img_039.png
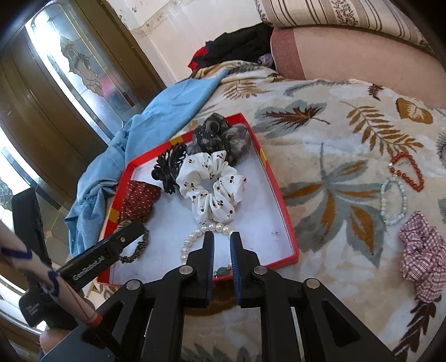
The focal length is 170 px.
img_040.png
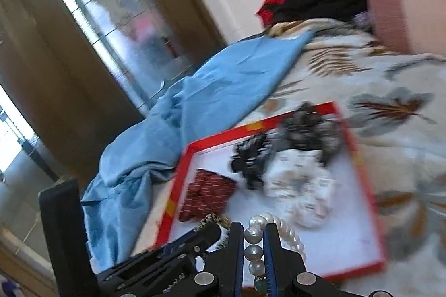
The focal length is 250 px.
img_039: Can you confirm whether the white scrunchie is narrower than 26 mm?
no

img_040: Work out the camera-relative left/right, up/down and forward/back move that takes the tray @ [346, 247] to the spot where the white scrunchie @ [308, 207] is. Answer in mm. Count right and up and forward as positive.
-36, 38, 23

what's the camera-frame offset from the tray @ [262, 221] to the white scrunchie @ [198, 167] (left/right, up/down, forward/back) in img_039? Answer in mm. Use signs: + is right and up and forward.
-68, 59, 12

